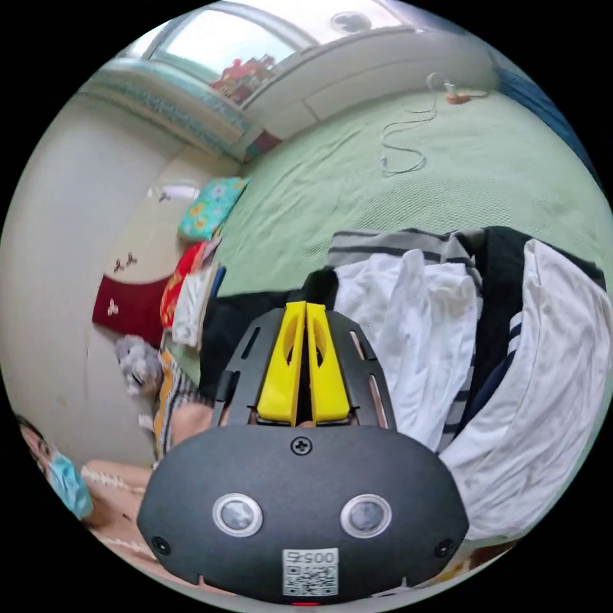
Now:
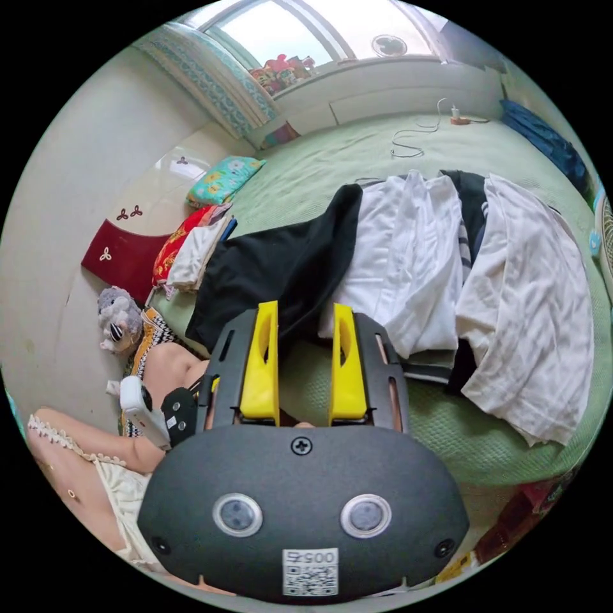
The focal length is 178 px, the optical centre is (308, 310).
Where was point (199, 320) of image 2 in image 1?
[206, 380]
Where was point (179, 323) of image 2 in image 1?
[192, 374]
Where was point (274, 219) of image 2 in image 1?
[256, 278]
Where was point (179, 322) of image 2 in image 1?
[191, 373]
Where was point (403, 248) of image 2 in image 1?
hidden
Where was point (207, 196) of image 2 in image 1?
[195, 233]
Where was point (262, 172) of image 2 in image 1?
[247, 193]
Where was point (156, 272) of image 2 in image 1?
[162, 319]
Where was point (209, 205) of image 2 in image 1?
[199, 243]
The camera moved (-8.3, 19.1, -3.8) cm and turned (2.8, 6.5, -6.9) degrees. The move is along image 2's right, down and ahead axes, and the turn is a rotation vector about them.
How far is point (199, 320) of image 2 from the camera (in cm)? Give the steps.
Match in image 1: (206, 380)
Lens distortion: too large to triangulate
Depth by eye ≈ 49.9 cm
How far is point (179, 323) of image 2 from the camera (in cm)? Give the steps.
Match in image 1: (192, 374)
Lens distortion: too large to triangulate
Depth by eye ≈ 59.5 cm
